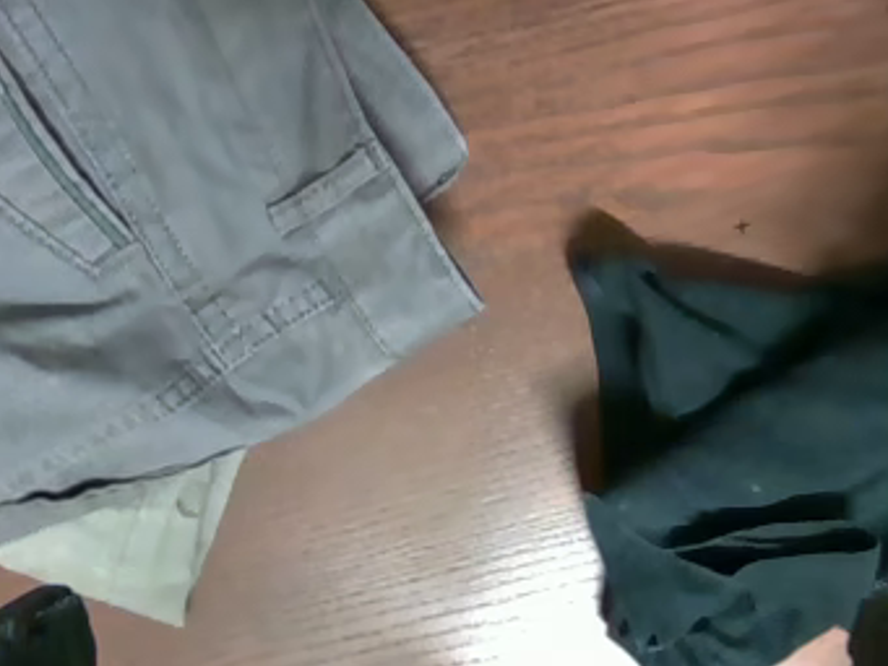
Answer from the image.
To head to the beige garment @ (123, 552), should the grey garment @ (48, 136) move down or up in the image?
down
in the photo, which way should the gripper shift sideways to get out of the way of the beige garment @ (123, 552)?
right
Assuming the black garment @ (808, 482) stays put, should the grey garment @ (48, 136) be carried down or up in the picture to reach it?
down
Which horizontal side of the grey garment @ (48, 136) does the robot's hand occupy in the photo?
right
